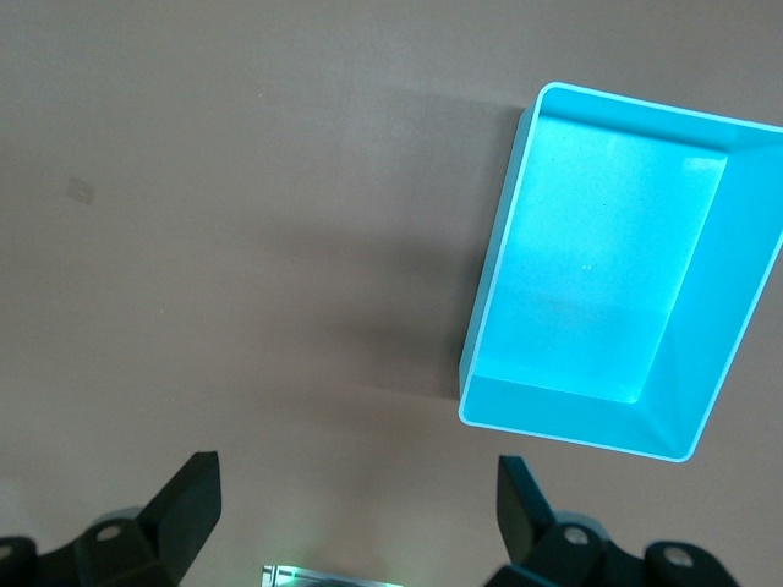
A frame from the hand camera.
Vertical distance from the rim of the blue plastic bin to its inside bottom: 9.7 cm
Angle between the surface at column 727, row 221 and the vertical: 2°
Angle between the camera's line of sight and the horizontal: 74°
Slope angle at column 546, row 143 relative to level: 1°
